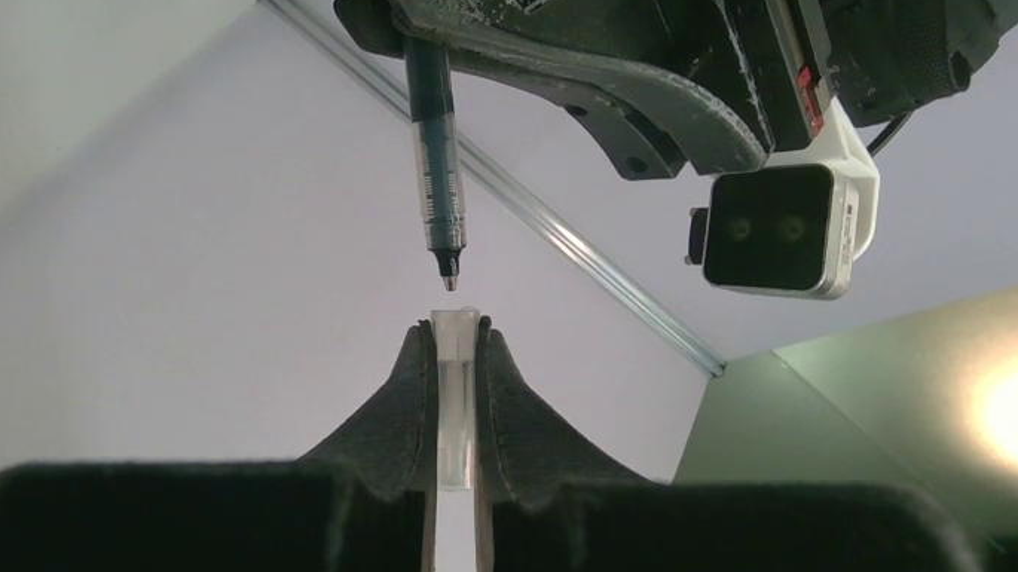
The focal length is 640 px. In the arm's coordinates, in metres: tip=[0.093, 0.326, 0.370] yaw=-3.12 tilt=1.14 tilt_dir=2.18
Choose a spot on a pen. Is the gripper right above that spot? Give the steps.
Pen: pixel (427, 66)
Spot straight below the gripper: above the picture
Offset right in the picture: about 0.042 m
Offset up in the picture: about -0.002 m
Picture right, in the arm's axes = (cos(yaw), sin(yaw)) = (cos(-3.12), sin(-3.12)) = (-1.000, -0.022)
Picture up, in the arm's axes = (-sin(yaw), cos(yaw)) = (0.022, -1.000)
Move = offset right * picture right + offset up * picture up = 0.042 * (-1.000, -0.022) + (-0.002) * (0.022, -1.000) = (-0.042, 0.001) m
Target = tip + move = (0.093, 0.326) + (-0.042, 0.001) = (0.051, 0.327) m
Length of the move = sqrt((-0.042)^2 + 0.001^2) = 0.042 m
Lined up (within 0.02 m)? 0.042 >= 0.02, so no
